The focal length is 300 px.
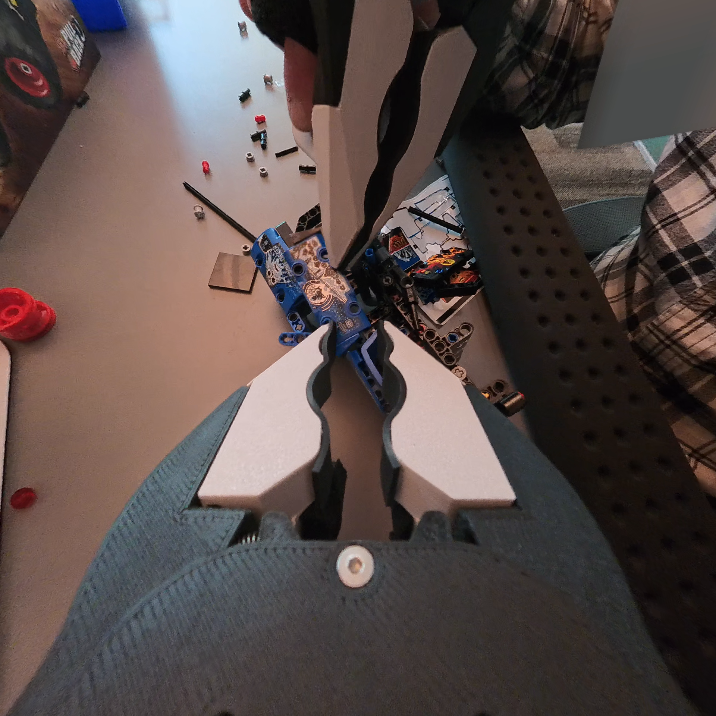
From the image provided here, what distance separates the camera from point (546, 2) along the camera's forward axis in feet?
0.74

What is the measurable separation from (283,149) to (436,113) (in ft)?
0.73

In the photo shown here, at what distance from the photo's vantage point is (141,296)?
0.740 ft

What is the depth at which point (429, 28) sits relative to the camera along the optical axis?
0.12 meters

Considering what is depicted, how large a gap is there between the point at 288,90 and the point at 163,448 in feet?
0.67

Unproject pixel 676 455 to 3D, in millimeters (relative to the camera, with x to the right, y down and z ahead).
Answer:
(211, 64, 199)

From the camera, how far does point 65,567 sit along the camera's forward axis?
164mm

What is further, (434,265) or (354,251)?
(434,265)

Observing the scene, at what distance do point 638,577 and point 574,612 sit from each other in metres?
0.20

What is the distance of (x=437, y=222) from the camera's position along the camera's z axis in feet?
0.89

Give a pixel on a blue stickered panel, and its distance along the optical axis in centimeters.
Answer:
(310, 279), 16.0 centimeters

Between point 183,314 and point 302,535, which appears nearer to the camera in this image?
point 302,535

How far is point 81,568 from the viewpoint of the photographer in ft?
0.54

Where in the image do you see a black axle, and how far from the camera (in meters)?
(217, 211), 0.257 meters

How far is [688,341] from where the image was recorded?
20.5cm

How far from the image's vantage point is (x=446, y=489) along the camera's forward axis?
0.07 metres

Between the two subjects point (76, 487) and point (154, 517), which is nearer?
point (154, 517)

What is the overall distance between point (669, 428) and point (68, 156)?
0.53 m

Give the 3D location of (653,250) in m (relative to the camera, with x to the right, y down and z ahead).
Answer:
(0.222, -0.081, 0.225)

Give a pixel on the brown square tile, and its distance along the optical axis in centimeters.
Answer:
(232, 275), 23.6 centimeters
